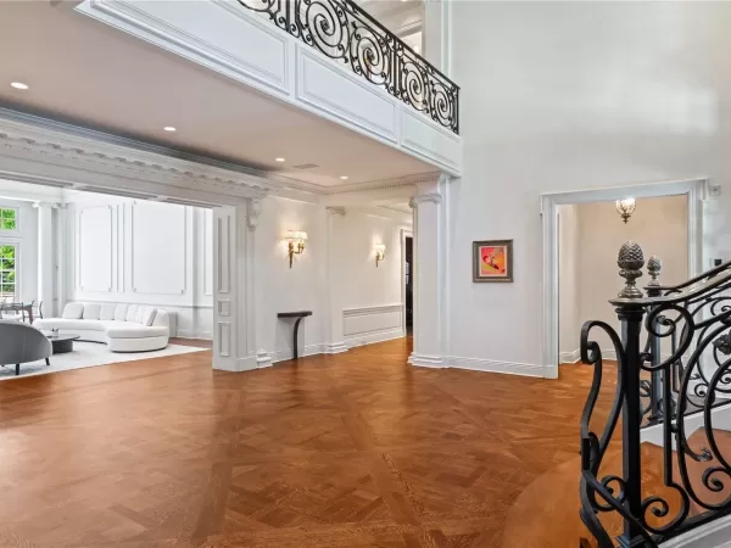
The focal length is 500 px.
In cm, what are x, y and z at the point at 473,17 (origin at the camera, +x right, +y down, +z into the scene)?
(156, -372, 722)

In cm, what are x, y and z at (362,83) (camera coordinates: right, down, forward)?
(-3, -191, 497)

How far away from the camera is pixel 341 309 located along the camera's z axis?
894 cm

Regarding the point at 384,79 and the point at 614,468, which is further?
the point at 384,79

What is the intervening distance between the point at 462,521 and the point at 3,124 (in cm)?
490

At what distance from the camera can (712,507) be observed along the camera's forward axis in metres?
1.73

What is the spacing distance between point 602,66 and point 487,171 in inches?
74.7

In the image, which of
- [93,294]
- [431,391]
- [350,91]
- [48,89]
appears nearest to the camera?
[48,89]

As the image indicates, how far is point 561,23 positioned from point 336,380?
18.3 feet

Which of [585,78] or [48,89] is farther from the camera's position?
[585,78]

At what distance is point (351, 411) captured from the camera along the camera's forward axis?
4.88 metres

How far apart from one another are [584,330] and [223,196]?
585cm

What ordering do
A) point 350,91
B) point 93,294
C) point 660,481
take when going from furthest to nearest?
point 93,294 > point 350,91 > point 660,481

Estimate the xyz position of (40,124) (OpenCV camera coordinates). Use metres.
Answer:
(-3.07, -1.41, 4.64)

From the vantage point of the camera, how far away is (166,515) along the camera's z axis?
270cm

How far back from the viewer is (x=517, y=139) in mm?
6968

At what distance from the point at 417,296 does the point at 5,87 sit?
17.9 ft

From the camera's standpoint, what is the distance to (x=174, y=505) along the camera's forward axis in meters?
2.82

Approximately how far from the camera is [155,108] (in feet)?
14.5

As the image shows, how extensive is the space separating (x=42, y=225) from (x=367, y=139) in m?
10.7

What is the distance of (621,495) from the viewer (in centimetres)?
180

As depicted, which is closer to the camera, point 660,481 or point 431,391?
point 660,481

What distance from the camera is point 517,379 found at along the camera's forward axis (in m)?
6.54
